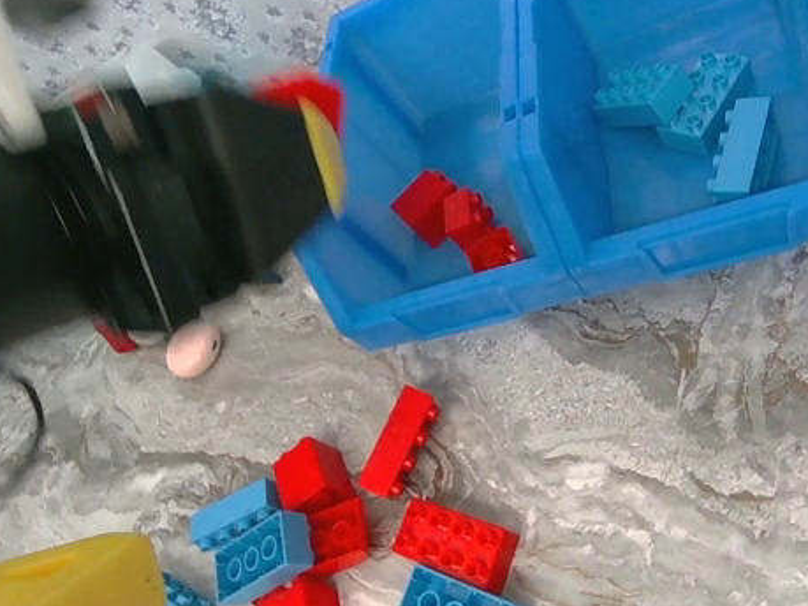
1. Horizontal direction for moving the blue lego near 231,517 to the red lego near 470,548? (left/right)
right
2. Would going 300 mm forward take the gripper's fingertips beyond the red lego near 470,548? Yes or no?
yes
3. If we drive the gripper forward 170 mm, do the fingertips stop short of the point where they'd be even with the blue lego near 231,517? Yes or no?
yes
